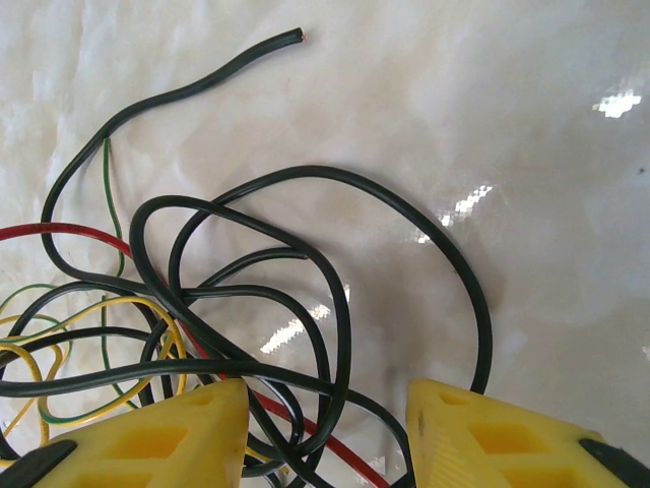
estimated depth of the spot at pixel 431,28: 9.1 cm
the spot at pixel 482,454 z distance from camera: 6.0 cm
the spot at pixel 431,28–the spot at pixel 327,168 distance: 4.1 cm
the spot at pixel 377,183 depth (from camera): 10.3 cm
